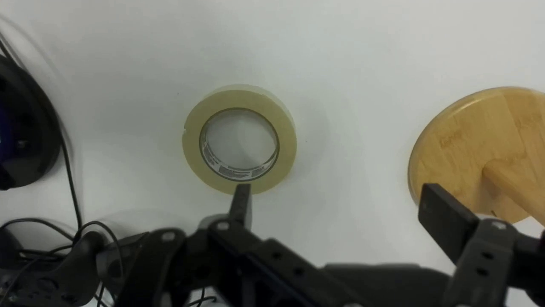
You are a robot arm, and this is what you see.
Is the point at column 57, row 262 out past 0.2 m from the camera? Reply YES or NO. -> YES.
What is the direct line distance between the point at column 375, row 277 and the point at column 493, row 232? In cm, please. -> 5.2 cm.
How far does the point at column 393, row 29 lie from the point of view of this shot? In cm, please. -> 28.7 cm.
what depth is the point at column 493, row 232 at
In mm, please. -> 110 mm.
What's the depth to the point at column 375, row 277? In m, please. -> 0.092 m.
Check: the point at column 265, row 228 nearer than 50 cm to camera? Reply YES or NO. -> YES.
